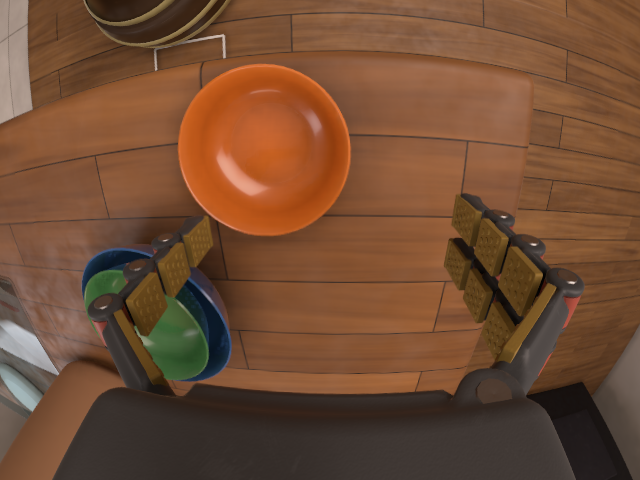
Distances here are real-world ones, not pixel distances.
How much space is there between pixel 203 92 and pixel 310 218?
0.325ft

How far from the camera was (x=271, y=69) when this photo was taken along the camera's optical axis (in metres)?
0.154

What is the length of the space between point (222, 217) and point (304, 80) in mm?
98

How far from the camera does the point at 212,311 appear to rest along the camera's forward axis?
0.893 ft

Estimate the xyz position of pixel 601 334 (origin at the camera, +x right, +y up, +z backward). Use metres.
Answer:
(1.777, -0.597, -1.378)

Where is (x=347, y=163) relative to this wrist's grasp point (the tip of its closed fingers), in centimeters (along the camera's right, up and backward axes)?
(1.0, 3.7, -0.5)

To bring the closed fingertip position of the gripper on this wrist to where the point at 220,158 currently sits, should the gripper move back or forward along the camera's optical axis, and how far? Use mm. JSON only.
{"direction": "forward", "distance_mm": 38}

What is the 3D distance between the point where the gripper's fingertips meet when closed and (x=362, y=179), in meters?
0.069

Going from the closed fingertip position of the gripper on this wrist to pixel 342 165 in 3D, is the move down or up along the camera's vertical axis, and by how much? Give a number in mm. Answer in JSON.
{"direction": "up", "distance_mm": 38}

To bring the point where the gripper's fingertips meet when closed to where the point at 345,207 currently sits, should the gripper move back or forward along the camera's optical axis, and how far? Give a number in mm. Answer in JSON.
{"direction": "forward", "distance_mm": 63}

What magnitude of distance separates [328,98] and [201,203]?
100 millimetres

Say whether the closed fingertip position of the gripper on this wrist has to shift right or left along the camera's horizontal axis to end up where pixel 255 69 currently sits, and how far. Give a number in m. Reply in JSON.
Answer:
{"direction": "left", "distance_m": 0.041}

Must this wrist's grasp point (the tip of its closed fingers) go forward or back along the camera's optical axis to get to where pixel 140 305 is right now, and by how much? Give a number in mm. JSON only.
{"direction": "back", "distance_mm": 67}

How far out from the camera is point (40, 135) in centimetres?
20.8

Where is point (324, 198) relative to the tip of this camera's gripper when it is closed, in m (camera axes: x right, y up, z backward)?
(-0.002, 0.020, -0.025)

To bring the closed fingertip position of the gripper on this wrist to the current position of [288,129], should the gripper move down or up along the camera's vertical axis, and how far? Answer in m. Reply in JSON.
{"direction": "up", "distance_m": 0.068}

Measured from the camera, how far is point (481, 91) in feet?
0.609

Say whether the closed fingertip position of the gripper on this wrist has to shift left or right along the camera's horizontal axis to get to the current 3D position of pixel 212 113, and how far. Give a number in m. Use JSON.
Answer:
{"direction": "left", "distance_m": 0.074}

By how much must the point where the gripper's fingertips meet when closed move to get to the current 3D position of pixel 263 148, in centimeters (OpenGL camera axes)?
(-4.4, 5.7, -3.9)

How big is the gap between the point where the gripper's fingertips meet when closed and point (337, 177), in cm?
3.7
